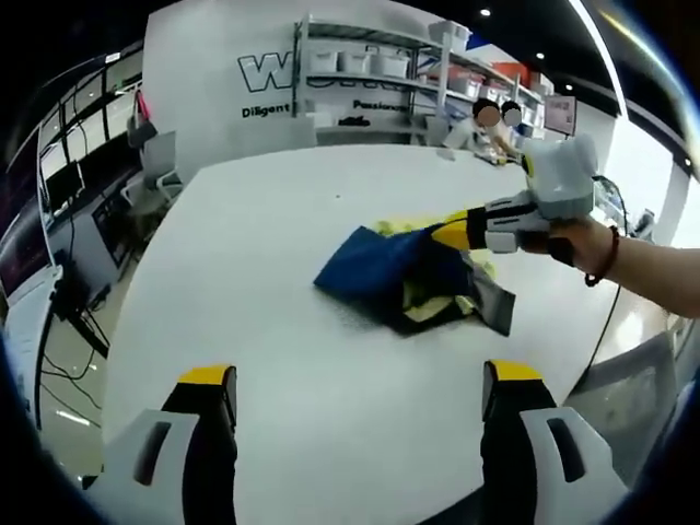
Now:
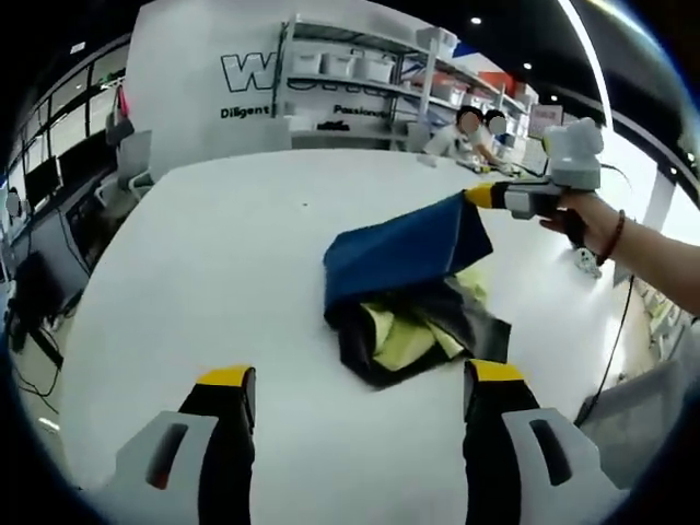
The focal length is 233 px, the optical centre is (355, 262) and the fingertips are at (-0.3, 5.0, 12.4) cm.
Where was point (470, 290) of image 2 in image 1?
[480, 265]
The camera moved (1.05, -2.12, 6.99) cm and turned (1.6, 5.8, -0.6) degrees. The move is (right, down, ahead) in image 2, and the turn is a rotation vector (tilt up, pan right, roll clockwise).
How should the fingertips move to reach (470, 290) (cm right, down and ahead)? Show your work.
Match in image 1: (480, 265)
Lens distortion: too large to triangulate
Estimated depth: about 29.5 cm
Right of the camera: about 16.1 cm
Down from the camera: about 3.9 cm
From the fingertips = (right, down, depth) - fingertips = (16.1, 3.9, 29.5) - (-0.3, 5.0, 12.4) = (16.4, -1.1, 17.1) cm
Between the fingers? no
